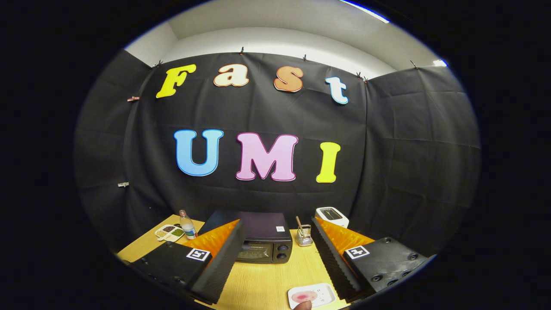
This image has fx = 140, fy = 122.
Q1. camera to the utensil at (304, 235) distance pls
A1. 591 millimetres.

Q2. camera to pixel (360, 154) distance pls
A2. 974 millimetres.

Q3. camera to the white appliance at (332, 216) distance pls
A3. 607 millimetres.

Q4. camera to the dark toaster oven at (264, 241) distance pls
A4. 381 millimetres.

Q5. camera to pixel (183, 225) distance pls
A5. 429 millimetres.

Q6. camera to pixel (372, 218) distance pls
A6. 821 millimetres.

